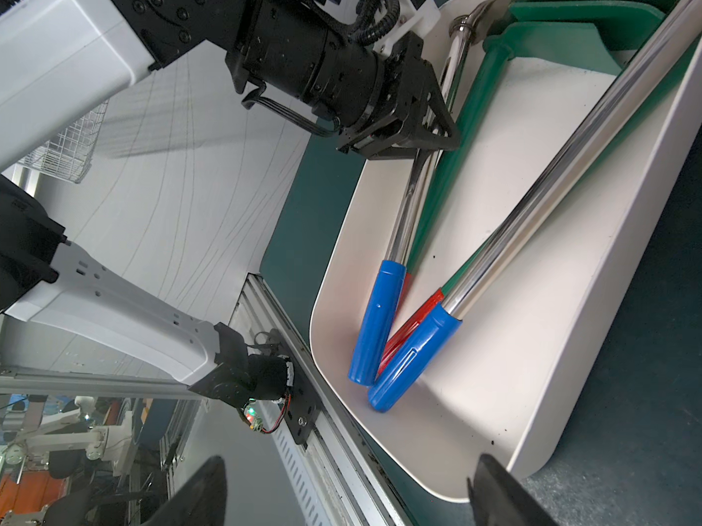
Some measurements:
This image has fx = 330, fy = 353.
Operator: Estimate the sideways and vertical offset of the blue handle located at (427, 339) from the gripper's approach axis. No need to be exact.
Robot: 0.07 m to the right; 0.08 m down
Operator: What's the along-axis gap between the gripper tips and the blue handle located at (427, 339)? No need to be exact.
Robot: ~0.17 m
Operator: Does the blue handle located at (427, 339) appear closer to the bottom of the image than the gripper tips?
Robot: no
